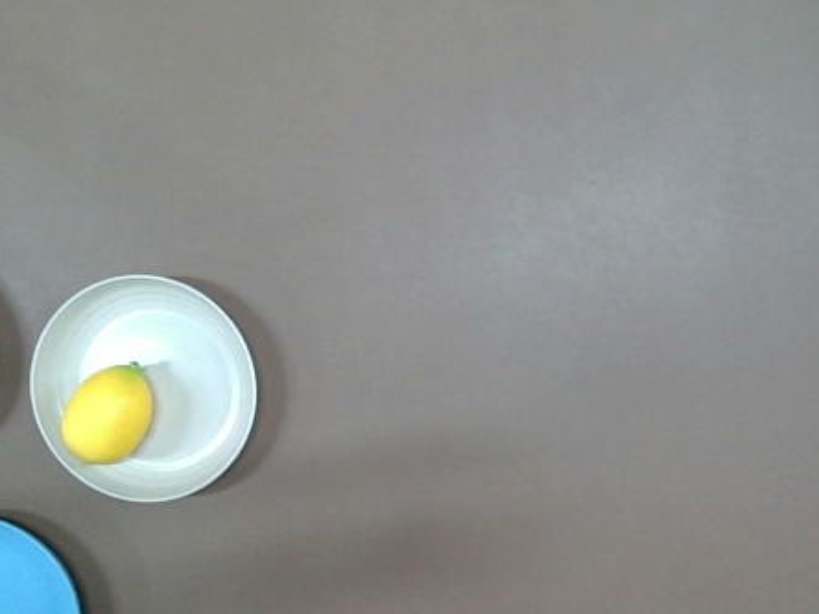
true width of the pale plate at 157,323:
199 millimeters.
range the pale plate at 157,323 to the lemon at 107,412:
98 millimeters.
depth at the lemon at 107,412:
566 millimeters.
